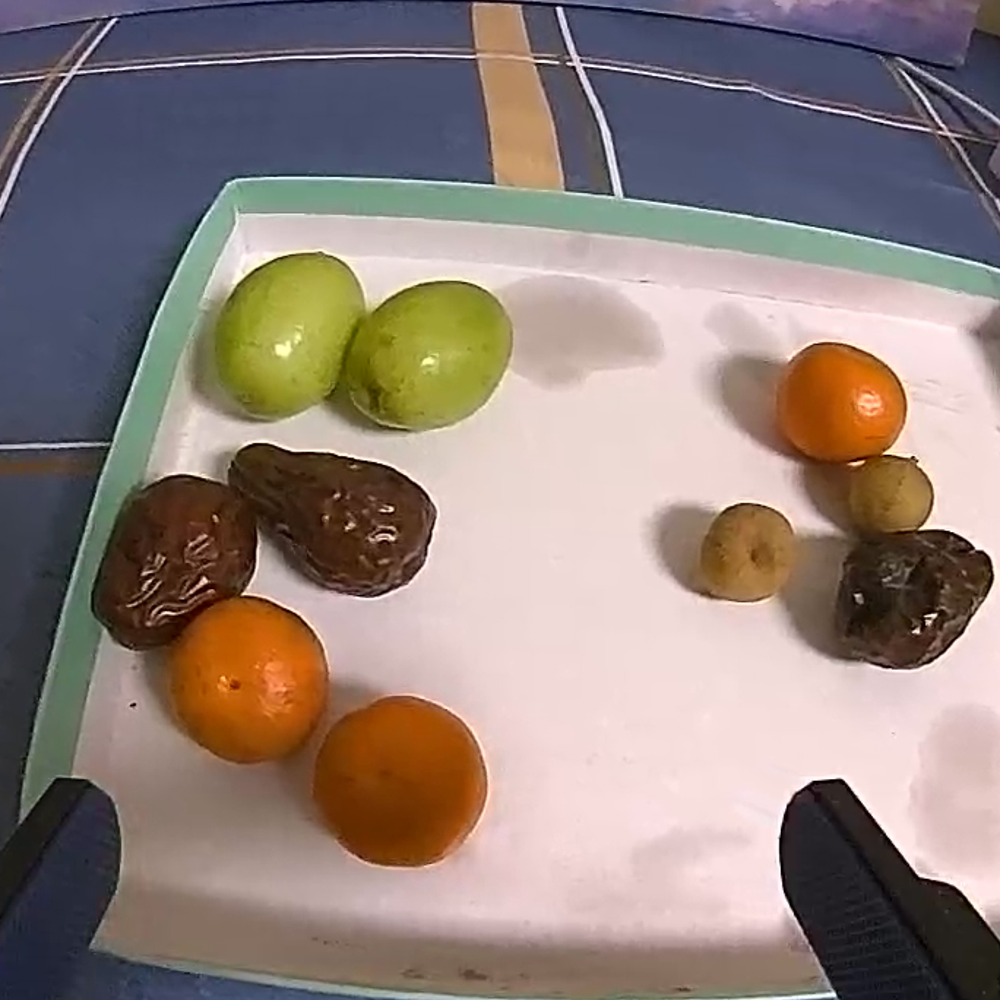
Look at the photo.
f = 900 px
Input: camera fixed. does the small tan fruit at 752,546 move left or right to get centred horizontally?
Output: left
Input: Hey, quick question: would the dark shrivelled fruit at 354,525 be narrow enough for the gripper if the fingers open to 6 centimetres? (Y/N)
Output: Y
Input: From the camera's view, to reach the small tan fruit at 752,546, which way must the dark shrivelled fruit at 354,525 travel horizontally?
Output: right
